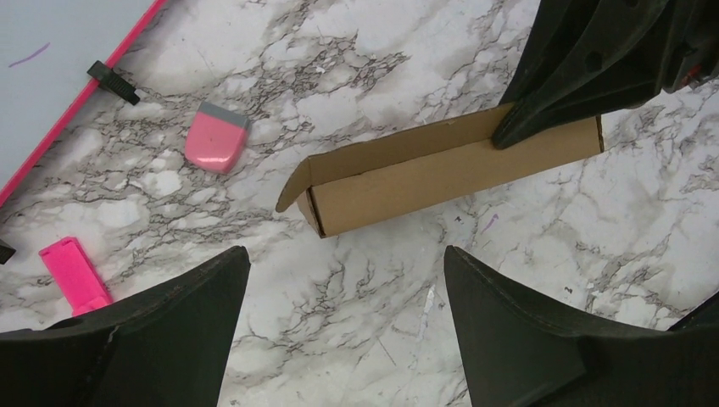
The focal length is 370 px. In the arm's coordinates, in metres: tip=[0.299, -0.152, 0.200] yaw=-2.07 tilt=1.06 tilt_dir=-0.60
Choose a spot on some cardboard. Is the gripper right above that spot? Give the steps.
Cardboard: pixel (355, 186)
Where the gripper would land: (318, 265)
Offset right in the picture ≈ 0.012 m
Offset up in the picture ≈ 0.038 m
Picture right, in the arm's axes = (cos(yaw), sin(yaw)) = (cos(-2.07), sin(-2.07)) = (-0.479, -0.878)
Picture up, in the arm's axes = (-sin(yaw), cos(yaw)) = (0.878, -0.479)
Move = offset right × picture right + offset up × picture up = 0.012 × (-0.479, -0.878) + 0.038 × (0.878, -0.479) = (0.028, -0.029) m
New position = tip + move = (0.299, -0.152) + (0.028, -0.029) = (0.327, -0.181) m
Distance to move = √(0.028² + (-0.029)²) = 0.040 m
Lined up (within 0.02 m)? 0.040 ≥ 0.02, so no
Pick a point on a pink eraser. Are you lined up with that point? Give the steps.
Pink eraser: pixel (64, 256)
Where the gripper would land: (318, 265)
Offset right in the picture ≈ -0.198 m
Offset up in the picture ≈ 0.007 m
Picture right, in the arm's axes = (cos(yaw), sin(yaw)) = (cos(-2.07), sin(-2.07)) = (-0.479, -0.878)
Picture up, in the arm's axes = (-sin(yaw), cos(yaw)) = (0.878, -0.479)
Move = offset right × picture right + offset up × picture up = -0.198 × (-0.479, -0.878) + 0.007 × (0.878, -0.479) = (0.101, 0.170) m
New position = tip + move = (0.299, -0.152) + (0.101, 0.170) = (0.400, 0.018) m
Distance to move = √(0.101² + 0.170²) = 0.198 m
Lined up (within 0.02 m)? 0.198 ≥ 0.02, so no
